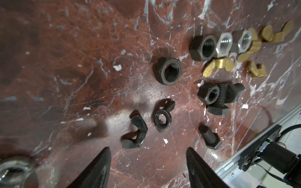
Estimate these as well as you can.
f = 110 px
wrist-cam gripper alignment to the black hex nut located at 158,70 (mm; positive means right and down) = +9, -63
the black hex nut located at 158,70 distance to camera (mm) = 94
